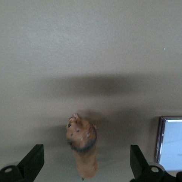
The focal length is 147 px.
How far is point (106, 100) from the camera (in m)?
0.216
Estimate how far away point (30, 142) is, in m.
0.223
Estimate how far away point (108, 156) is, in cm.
23.7
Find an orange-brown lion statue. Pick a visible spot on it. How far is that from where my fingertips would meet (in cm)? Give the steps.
Where the fingertips would meet: pixel (87, 148), depth ≈ 16.4 cm
Orange-brown lion statue: pixel (82, 152), depth ≈ 16.6 cm
Forward = object depth - fingertip depth = 16.6 - 16.4 = 0.2 cm
Right of the fingertips ≈ -0.5 cm
Down from the fingertips ≈ 0.5 cm
Straight-line distance = √(forward² + right² + down²) = √(0.2² + (-0.5)² + 0.5²) = 0.7 cm
